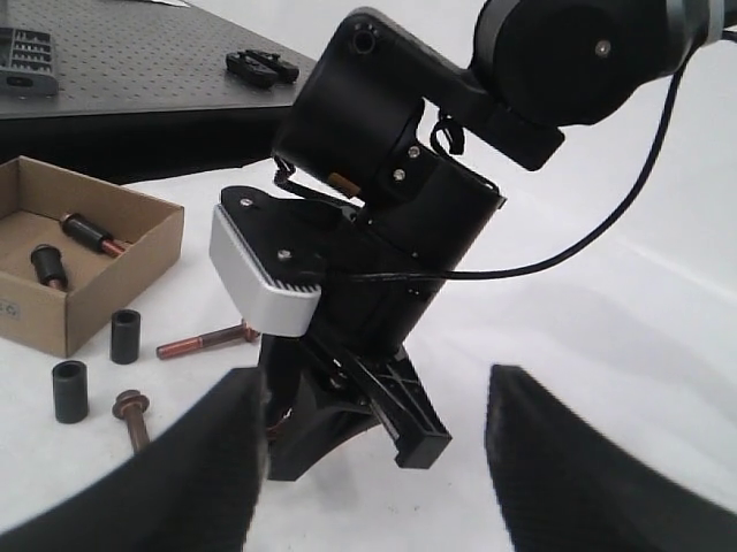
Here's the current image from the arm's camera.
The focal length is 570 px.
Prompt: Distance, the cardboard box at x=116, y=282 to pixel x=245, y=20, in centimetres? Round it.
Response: 90cm

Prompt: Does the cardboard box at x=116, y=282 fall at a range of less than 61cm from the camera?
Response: yes

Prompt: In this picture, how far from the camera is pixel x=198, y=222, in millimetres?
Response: 554mm

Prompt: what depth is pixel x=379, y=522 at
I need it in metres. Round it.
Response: 0.32m

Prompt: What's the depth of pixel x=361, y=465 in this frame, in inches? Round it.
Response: 14in

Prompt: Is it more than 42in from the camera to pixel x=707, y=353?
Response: no

